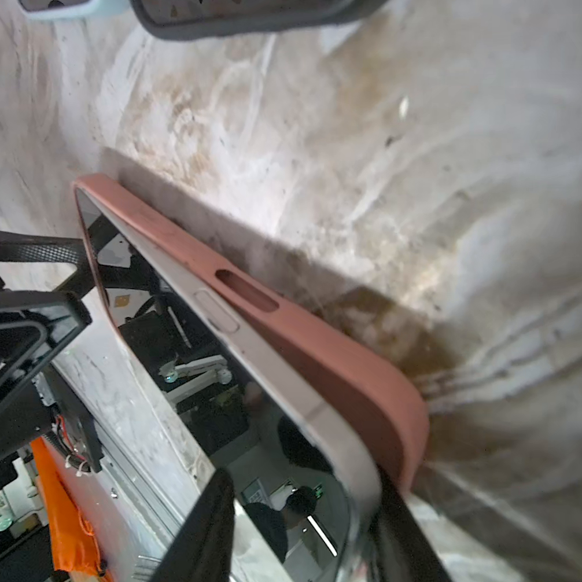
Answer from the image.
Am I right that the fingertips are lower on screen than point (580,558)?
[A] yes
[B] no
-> [B] no
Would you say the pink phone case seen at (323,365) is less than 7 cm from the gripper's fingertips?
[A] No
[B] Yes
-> [B] Yes
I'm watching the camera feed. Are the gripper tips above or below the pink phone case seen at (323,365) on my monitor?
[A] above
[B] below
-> [B] below
